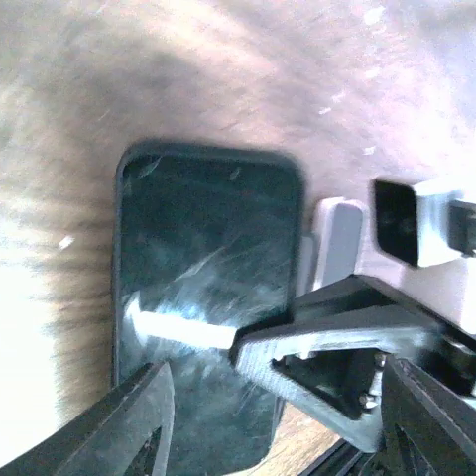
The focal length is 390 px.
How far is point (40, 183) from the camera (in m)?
0.14
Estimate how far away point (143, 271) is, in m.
0.14
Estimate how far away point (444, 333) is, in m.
0.18
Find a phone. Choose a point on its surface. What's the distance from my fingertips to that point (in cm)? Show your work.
Where the fingertips would meet: pixel (277, 383), depth ≈ 9.5 cm
Phone: pixel (207, 237), depth ≈ 15.1 cm
Forward = object depth - fingertip depth = 15.1 - 9.5 = 5.6 cm
Right of the fingertips ≈ -2.7 cm
Down from the fingertips ≈ -3.6 cm
Total distance = √(forward² + right² + down²) = √(5.6² + (-2.7)² + (-3.6)²) = 7.2 cm
